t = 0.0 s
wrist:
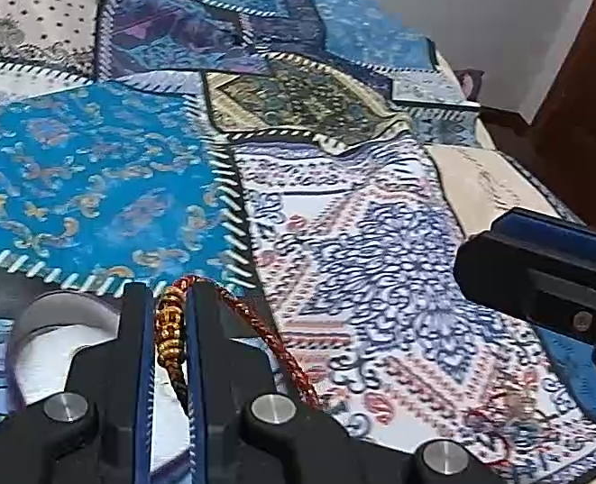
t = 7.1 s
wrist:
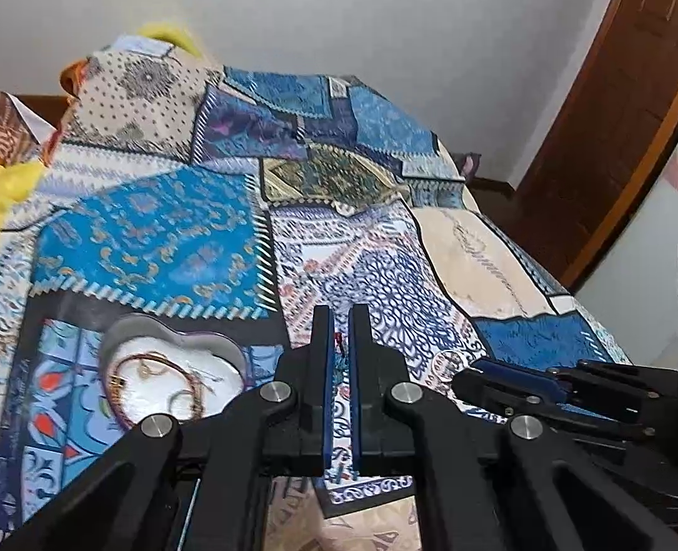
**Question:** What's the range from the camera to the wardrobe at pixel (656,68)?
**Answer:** ~1210 mm

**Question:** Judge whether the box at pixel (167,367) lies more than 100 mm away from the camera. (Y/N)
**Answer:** Y

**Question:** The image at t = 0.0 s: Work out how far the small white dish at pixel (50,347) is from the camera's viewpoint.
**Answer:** ~226 mm

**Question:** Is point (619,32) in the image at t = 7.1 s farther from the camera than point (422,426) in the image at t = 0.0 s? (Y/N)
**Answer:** Y

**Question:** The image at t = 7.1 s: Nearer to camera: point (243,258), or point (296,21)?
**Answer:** point (243,258)

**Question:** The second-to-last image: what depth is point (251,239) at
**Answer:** ~357 mm

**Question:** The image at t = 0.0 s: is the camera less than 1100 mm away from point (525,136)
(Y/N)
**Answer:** N

